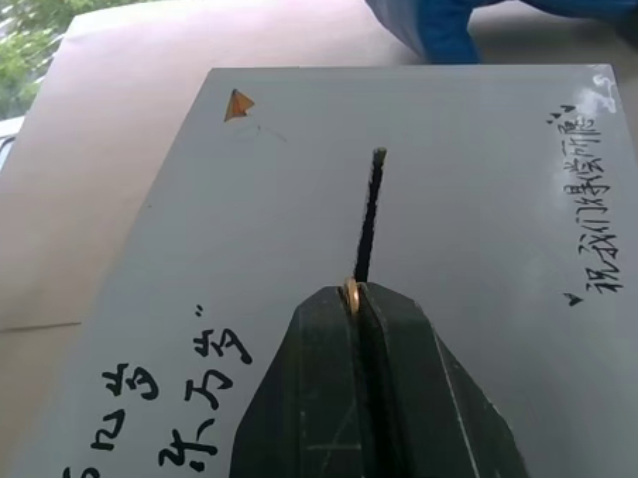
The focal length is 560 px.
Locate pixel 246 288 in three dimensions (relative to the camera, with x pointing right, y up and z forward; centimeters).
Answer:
(-1.6, -1.1, 12.0)

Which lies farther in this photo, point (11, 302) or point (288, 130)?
point (11, 302)

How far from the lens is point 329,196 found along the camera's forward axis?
0.14 metres

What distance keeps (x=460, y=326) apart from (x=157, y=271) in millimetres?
69

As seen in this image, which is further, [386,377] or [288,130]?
[288,130]

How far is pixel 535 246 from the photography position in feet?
0.39

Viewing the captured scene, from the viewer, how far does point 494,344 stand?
0.345ft

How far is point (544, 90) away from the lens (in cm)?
15.7

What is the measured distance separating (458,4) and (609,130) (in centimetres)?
24.2

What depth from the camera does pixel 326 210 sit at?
0.13m

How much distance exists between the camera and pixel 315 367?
0.224 ft

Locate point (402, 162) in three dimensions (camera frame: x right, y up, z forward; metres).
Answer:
(0.021, 0.019, 0.142)

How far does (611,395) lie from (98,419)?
9.3cm

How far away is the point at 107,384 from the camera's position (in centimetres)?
10.7

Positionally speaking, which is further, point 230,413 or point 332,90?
point 332,90

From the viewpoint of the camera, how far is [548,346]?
103 mm

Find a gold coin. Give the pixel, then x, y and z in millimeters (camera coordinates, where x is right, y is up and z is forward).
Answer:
(349, 298), at (5, -10, 92)

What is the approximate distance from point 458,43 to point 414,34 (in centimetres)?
2.9
